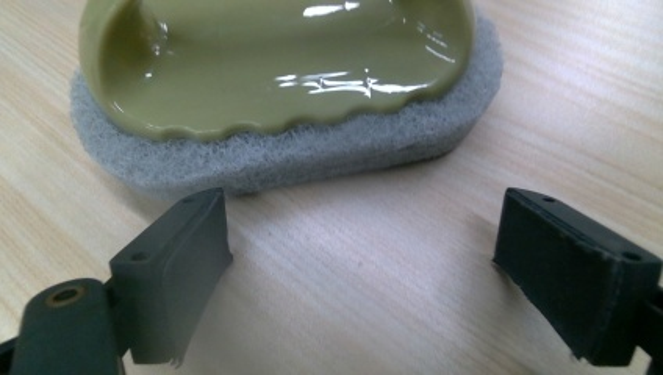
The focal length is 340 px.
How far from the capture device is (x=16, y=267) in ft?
0.340

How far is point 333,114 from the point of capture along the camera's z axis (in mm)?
101

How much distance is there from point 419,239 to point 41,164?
0.133 m

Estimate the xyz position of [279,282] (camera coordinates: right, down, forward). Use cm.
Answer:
(-1.5, 2.8, 10.1)

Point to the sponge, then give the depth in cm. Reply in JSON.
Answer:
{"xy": [290, 86], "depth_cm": 10.3}

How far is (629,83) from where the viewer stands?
0.132 metres

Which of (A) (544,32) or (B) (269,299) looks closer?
(B) (269,299)

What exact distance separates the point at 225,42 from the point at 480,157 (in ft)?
0.305

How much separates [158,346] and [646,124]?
0.168m

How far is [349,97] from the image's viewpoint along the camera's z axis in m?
0.102

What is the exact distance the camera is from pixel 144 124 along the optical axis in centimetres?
9.8

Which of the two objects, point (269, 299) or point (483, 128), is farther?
point (483, 128)

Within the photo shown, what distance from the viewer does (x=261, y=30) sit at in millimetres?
106

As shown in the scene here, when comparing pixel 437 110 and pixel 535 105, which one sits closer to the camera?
pixel 437 110

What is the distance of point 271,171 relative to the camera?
102 millimetres

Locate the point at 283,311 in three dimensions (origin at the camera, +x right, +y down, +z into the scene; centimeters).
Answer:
(-1.3, 3.6, 9.7)

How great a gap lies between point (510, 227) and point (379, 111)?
0.159 ft

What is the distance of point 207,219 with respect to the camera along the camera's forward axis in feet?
0.252
